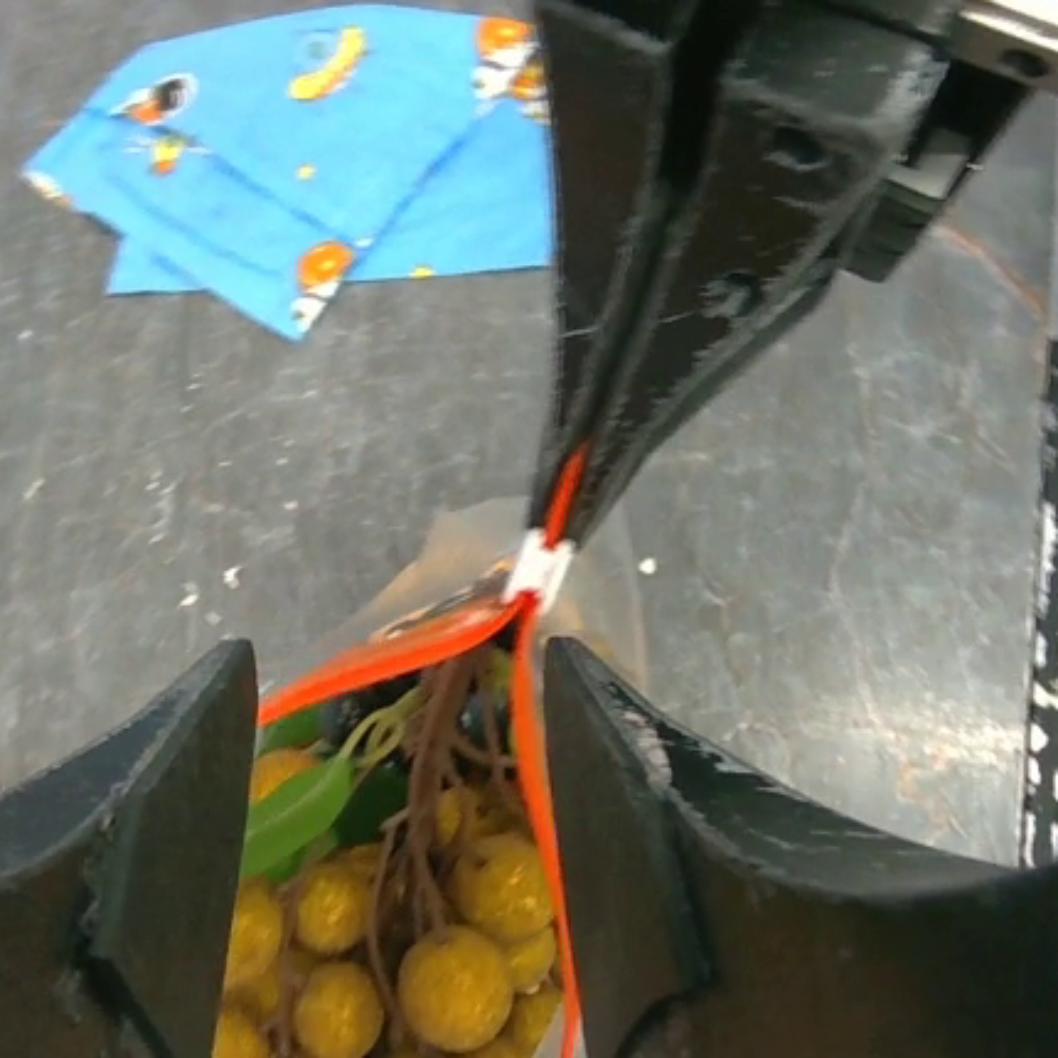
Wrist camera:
Would the yellow lemon at [453, 980] go between two walls 0.05 m apart? Yes or no? Answer: yes
